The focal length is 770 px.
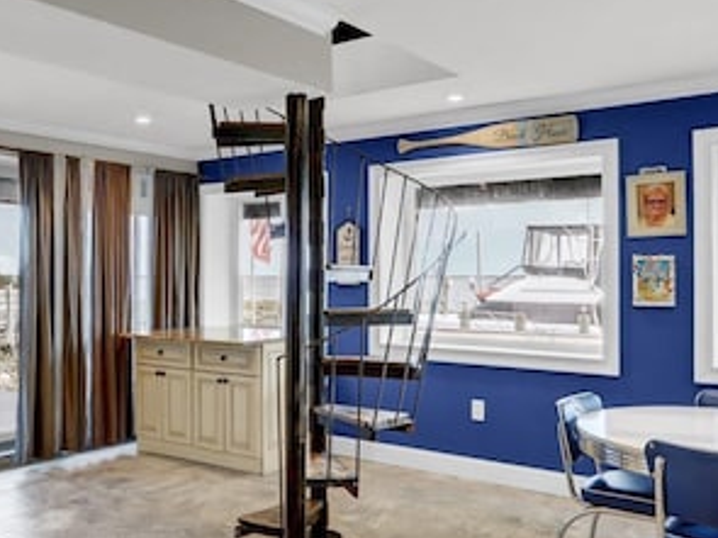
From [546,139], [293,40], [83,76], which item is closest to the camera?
[293,40]

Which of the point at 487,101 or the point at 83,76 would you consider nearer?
the point at 83,76

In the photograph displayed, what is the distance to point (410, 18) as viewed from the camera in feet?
10.2

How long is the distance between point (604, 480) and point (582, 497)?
119 mm

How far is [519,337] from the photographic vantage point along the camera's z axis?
5.04 metres

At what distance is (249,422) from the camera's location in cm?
494

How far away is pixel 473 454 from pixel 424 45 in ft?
8.84

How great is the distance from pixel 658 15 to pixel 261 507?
3097 mm

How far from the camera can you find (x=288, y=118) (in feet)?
10.4

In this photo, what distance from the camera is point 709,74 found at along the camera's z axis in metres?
4.17

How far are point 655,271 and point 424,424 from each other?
69.3 inches

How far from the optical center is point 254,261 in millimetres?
6480

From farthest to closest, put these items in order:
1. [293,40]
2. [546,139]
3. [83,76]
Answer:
[546,139] > [83,76] > [293,40]

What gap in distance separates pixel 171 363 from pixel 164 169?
166cm

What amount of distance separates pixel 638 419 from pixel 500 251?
2037 mm

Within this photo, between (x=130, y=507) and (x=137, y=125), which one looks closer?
(x=130, y=507)

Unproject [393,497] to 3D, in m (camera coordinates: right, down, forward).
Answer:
(0.18, 1.32, 4.53)

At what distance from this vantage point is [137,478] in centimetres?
474

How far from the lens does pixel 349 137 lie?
548cm

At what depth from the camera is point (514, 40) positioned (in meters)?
3.48

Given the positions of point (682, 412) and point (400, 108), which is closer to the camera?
point (682, 412)

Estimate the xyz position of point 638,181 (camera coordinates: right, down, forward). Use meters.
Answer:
(1.54, -0.49, 4.45)

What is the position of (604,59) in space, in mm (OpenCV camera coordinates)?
(1182, -1025, 3851)
